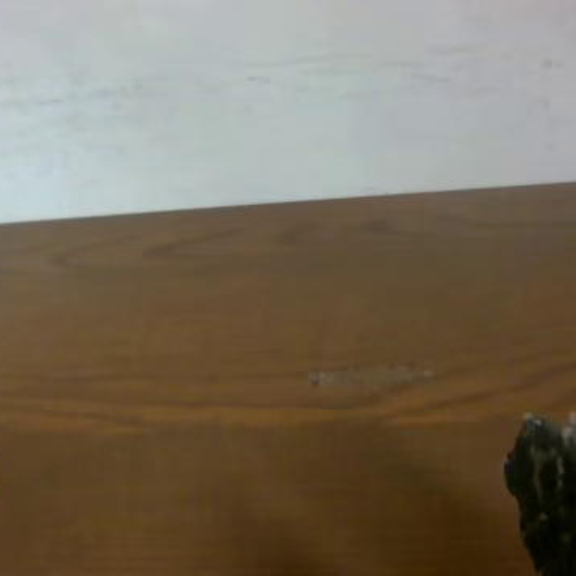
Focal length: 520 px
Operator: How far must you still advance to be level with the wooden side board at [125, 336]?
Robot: 291 mm
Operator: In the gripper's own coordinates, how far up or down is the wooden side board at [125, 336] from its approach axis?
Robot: 140 mm down
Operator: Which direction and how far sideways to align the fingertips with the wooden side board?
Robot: 94 mm to the left
